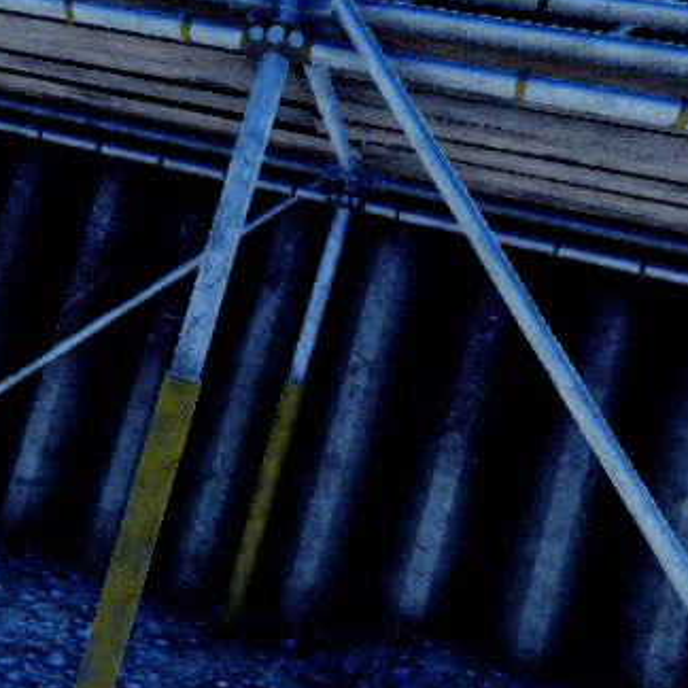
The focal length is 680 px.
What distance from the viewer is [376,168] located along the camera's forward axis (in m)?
3.01

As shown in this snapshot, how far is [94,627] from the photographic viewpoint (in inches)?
63.0

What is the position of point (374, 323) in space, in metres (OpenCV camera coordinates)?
(0.13, -0.11, 3.22)

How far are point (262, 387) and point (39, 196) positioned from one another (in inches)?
63.8

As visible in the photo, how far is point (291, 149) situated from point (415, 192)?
63 centimetres

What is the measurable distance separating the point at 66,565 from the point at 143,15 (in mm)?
2681

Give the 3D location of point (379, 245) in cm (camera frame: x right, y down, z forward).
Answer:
(15, -48, 325)

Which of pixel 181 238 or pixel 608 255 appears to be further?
pixel 181 238

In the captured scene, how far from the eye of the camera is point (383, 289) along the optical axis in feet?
10.6

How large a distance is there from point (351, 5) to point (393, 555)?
7.93 ft

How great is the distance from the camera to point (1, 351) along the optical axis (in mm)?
3501

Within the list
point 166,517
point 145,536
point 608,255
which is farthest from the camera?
point 166,517

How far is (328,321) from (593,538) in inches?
60.2

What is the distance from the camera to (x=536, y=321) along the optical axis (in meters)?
1.49

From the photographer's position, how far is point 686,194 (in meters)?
2.44

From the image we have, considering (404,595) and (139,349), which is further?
(139,349)

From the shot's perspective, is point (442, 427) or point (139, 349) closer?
point (442, 427)

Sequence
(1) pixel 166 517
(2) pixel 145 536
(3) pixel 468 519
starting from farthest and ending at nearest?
(1) pixel 166 517
(3) pixel 468 519
(2) pixel 145 536

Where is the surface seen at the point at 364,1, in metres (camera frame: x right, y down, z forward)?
(0.05, -0.85, 1.63)

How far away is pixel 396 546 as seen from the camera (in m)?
3.22

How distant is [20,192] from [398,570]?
8.92ft

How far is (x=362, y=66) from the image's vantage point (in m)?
1.64

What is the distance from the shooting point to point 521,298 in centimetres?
150
